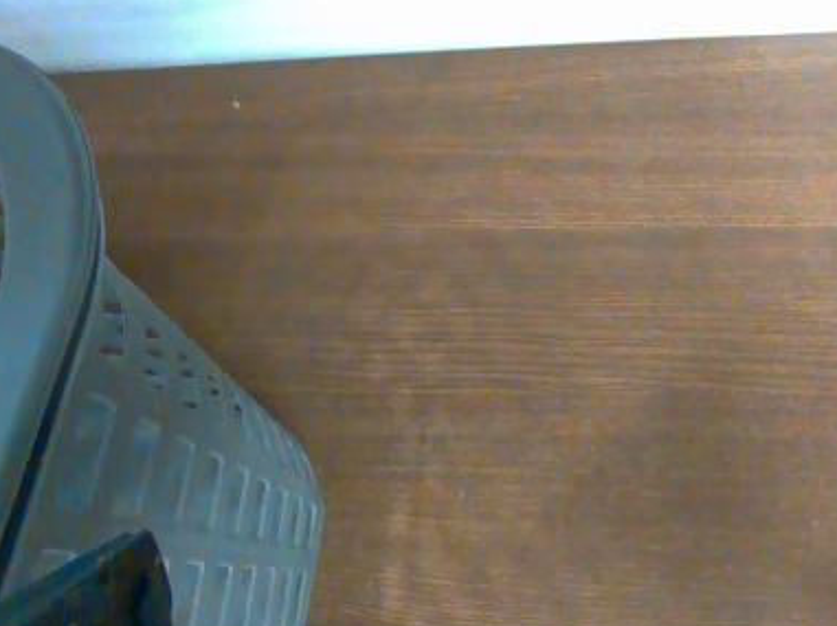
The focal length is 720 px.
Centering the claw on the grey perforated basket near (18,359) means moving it 4.0 inches left and 0.1 inches up.
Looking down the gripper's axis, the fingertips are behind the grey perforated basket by 2.1 inches.
